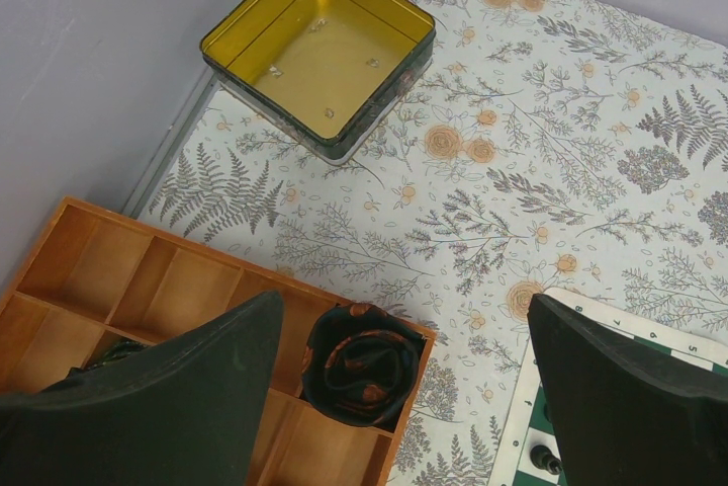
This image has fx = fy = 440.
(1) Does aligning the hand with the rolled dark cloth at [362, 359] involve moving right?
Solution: No
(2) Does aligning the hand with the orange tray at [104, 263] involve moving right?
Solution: No
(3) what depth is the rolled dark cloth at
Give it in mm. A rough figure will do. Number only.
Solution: 345
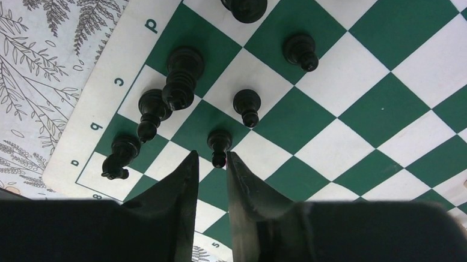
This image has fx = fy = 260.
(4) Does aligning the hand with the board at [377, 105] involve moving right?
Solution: Yes
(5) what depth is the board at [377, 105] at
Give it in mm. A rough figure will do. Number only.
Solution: 152
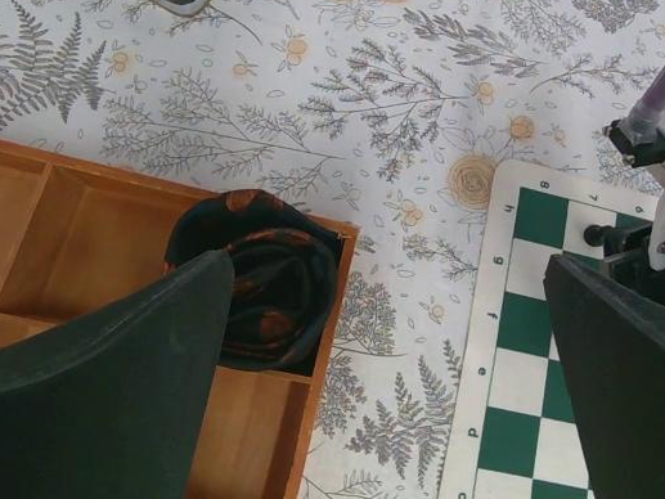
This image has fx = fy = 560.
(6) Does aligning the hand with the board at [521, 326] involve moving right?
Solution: Yes
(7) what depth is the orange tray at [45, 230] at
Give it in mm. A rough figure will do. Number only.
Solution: 306
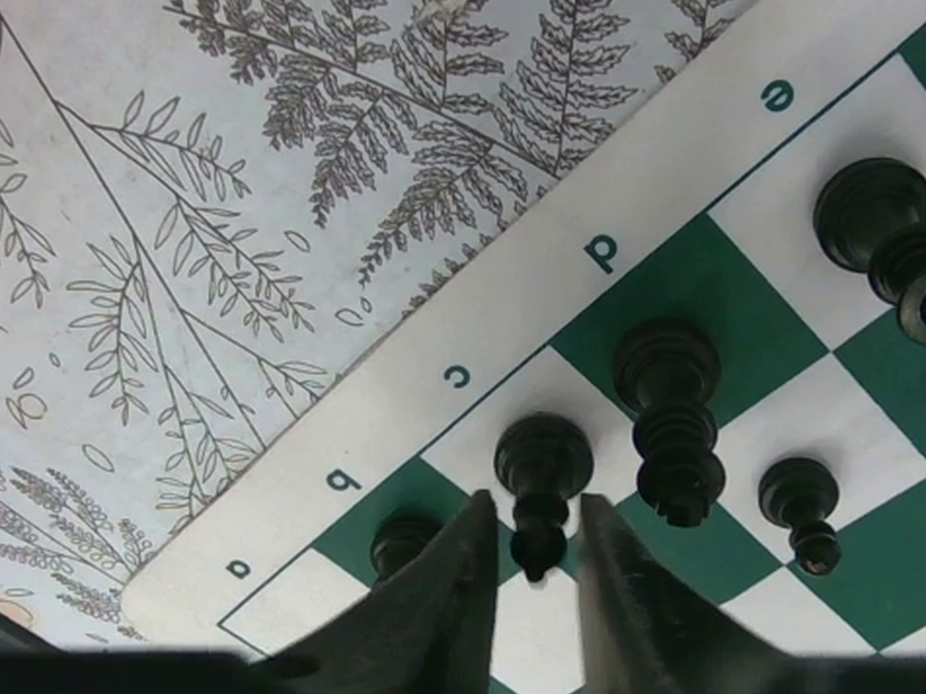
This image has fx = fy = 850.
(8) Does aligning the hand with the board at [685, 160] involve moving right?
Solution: Yes
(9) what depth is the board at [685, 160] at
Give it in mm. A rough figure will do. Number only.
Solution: 138
